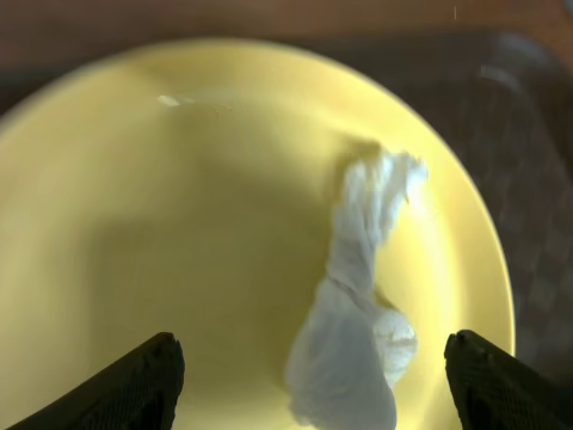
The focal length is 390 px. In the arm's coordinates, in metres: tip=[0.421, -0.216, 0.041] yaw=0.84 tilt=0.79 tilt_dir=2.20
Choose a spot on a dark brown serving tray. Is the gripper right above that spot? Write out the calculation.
Dark brown serving tray: at (488, 87)
Where the gripper would land: (281, 348)
Offset right in the image ≈ 0.099 m
Offset up in the image ≈ 0.123 m
Image right, in the arm's axes = (cos(yaw), sin(yaw)) = (cos(0.84), sin(0.84)) = (0.667, 0.745)
Image up, in the arm's axes = (-sin(yaw), cos(yaw)) = (-0.745, 0.667)
Move = offset right * image right + offset up * image up = 0.099 * (0.667, 0.745) + 0.123 * (-0.745, 0.667) = (-0.026, 0.156) m
Goal = tip + move = (0.421, -0.216) + (-0.026, 0.156) = (0.395, -0.060) m
Distance to move = sqrt((-0.026)^2 + 0.156^2) = 0.158 m
Lined up (within 0.02 m)? 0.158 >= 0.02, so no
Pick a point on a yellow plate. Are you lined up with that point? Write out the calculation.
Yellow plate: at (130, 215)
Where the gripper would land: (281, 348)
Offset right in the image ≈ -0.057 m
Offset up in the image ≈ 0.046 m
Image right, in the arm's axes = (cos(yaw), sin(yaw)) = (cos(0.84), sin(0.84)) = (0.667, 0.745)
Image up, in the arm's axes = (-sin(yaw), cos(yaw)) = (-0.745, 0.667)
Move = offset right * image right + offset up * image up = -0.057 * (0.667, 0.745) + 0.046 * (-0.745, 0.667) = (-0.072, -0.012) m
Goal = tip + move = (0.421, -0.216) + (-0.072, -0.012) = (0.349, -0.228) m
Distance to move = sqrt((-0.072)^2 + (-0.012)^2) = 0.073 m
Lined up (within 0.02 m)? 0.073 >= 0.02, so no
